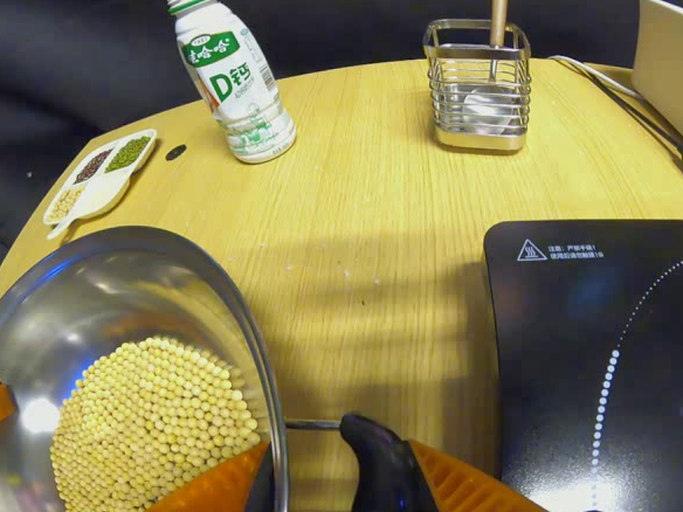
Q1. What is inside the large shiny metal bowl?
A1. Many small, round, pale yellow beads or beans are in the metal bowl.

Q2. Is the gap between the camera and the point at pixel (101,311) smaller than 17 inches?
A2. yes

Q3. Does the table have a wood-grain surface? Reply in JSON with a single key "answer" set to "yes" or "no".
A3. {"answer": "yes"}

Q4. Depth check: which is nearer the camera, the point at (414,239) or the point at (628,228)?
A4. the point at (628,228)

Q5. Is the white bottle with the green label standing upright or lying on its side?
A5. Standing upright

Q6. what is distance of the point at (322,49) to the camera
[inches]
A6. ~20.9 inches

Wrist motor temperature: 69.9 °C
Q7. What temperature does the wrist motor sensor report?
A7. The wrist motor sensor reports 69.9 °C.

